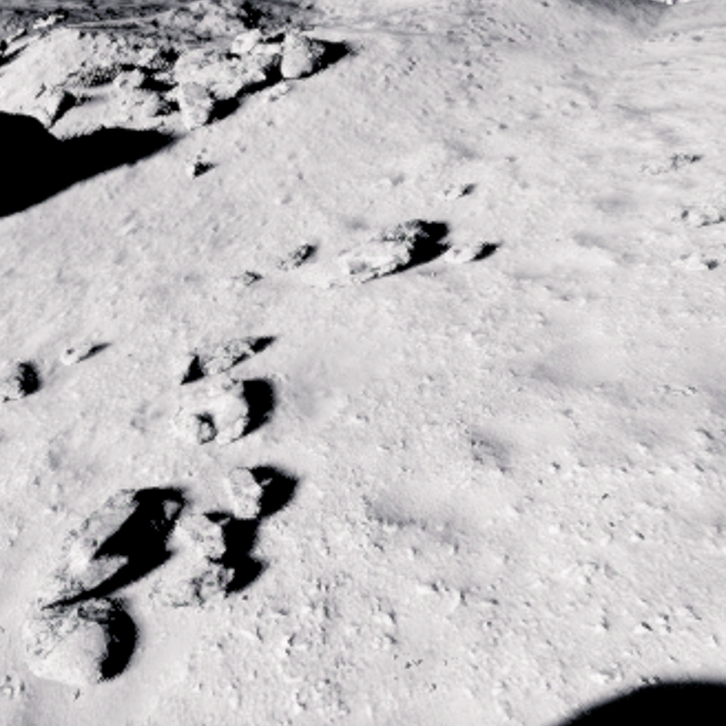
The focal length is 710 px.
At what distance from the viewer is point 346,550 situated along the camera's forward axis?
582cm

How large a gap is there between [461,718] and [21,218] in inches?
628

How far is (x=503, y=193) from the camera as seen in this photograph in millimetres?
11479

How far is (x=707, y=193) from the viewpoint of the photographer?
8916 mm

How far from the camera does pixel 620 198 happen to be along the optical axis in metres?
10.1

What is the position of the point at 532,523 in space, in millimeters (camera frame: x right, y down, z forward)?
(1295, 1244, 5557)

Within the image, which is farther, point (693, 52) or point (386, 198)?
point (693, 52)

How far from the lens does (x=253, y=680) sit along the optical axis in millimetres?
4988

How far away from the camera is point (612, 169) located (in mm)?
11131

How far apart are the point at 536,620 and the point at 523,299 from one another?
4439mm

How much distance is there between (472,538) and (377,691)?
1.42 m

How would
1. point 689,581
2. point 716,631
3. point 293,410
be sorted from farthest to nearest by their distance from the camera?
point 293,410
point 689,581
point 716,631

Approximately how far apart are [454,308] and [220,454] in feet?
11.1

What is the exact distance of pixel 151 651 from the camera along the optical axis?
5410 mm

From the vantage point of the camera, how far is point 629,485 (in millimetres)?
5597

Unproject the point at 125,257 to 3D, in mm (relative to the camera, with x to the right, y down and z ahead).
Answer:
(-4495, -1971, 13080)

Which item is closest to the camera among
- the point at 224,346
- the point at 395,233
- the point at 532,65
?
the point at 224,346

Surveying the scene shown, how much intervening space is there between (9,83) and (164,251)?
14929 mm

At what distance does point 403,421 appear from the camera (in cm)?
708

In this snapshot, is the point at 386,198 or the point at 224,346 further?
the point at 386,198

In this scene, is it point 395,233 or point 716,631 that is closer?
point 716,631

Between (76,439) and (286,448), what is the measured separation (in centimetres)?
288

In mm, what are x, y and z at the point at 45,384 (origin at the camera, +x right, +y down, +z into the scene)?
(-4479, 297, 9709)
